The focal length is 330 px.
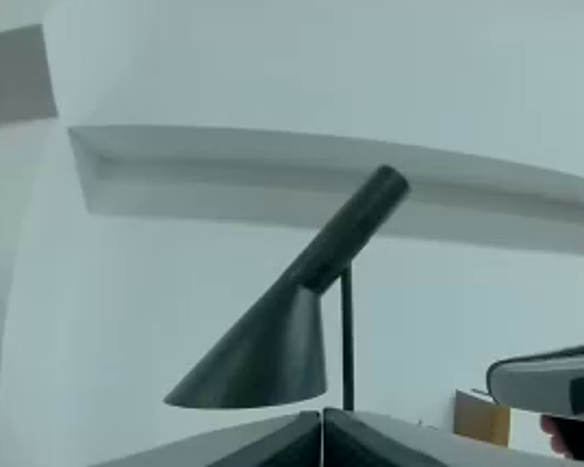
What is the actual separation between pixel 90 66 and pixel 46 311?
579 mm

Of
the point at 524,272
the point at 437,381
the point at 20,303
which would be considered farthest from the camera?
the point at 524,272

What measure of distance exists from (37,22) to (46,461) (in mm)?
920

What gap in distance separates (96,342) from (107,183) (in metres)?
0.385

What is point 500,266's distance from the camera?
0.718m

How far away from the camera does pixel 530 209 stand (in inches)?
30.07

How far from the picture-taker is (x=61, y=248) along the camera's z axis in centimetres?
65.7

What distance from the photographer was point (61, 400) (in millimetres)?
613

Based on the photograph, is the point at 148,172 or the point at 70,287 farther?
the point at 148,172

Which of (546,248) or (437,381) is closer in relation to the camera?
(437,381)

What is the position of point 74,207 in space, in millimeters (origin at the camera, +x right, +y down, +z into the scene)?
(-506, -64, 693)

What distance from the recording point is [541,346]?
660mm

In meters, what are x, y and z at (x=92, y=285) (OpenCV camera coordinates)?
(-0.464, 0.117, 0.694)

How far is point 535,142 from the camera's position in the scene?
65.0 cm

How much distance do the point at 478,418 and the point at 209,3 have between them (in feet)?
3.761

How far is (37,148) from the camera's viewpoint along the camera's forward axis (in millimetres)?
597

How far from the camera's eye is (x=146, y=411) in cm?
61.9

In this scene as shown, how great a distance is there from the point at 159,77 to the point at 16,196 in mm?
397

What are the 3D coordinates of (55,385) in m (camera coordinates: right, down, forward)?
(-0.534, 0.334, 0.606)

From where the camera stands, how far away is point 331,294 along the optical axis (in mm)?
700

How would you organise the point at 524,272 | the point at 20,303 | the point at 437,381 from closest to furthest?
the point at 20,303 → the point at 437,381 → the point at 524,272

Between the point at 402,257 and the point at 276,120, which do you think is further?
the point at 402,257

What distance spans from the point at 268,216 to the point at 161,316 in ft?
1.068
